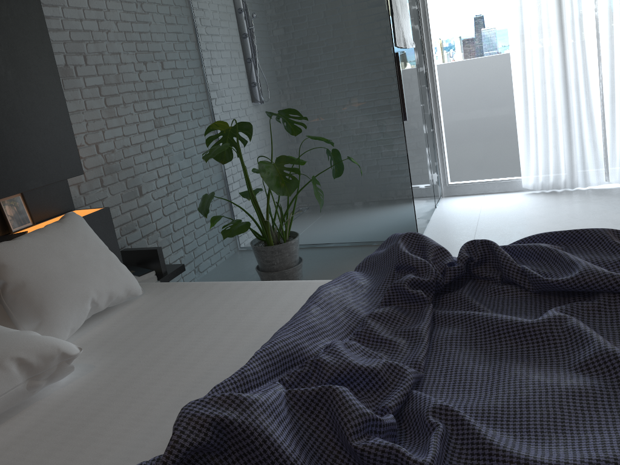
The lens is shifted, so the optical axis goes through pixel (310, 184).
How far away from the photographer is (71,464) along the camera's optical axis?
1214mm

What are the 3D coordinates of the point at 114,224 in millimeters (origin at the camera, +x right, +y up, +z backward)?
(-1076, -221, -2947)

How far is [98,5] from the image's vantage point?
2.97 metres

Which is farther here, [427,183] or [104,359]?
[427,183]

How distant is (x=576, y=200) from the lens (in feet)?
13.0

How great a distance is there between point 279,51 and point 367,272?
226cm

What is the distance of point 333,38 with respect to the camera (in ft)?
11.5

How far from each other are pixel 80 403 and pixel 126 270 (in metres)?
0.75

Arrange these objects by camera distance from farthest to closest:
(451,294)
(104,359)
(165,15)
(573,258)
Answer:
(165,15)
(104,359)
(451,294)
(573,258)

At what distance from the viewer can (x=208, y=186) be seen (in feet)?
12.6

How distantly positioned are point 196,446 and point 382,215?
9.55 ft

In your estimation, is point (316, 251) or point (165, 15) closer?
point (165, 15)

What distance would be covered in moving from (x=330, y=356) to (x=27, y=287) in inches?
46.9

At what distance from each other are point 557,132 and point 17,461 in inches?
160

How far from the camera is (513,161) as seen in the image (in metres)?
4.48

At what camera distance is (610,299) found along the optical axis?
4.10 ft

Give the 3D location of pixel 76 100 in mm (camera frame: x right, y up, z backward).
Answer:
(-1208, 438, -2767)

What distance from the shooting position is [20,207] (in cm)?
231

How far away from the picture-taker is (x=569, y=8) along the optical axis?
3.97 m

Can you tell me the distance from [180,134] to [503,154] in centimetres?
266

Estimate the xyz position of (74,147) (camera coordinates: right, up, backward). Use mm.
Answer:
(-1095, 174, -2489)

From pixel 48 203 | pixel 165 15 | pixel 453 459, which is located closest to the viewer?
pixel 453 459

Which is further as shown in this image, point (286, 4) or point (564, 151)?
point (564, 151)
